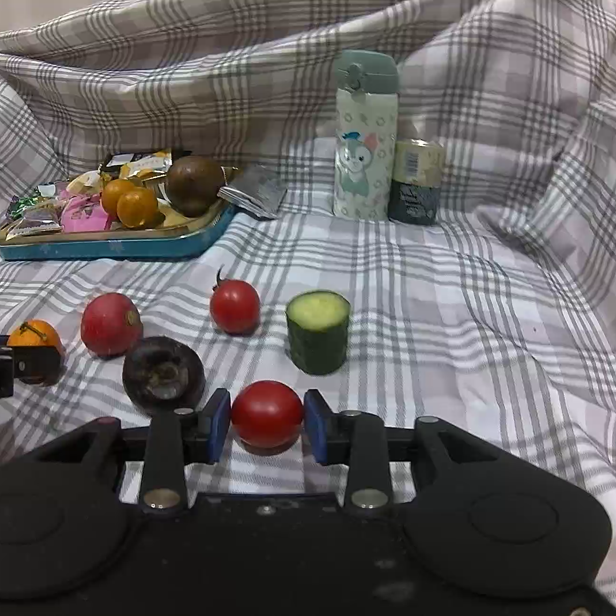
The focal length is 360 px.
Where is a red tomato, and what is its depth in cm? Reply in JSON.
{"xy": [267, 411], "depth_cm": 12.9}
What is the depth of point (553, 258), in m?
0.28
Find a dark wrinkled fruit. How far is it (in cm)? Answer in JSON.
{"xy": [162, 373], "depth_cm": 18.1}
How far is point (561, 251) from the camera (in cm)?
26.6
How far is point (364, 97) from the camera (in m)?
0.28
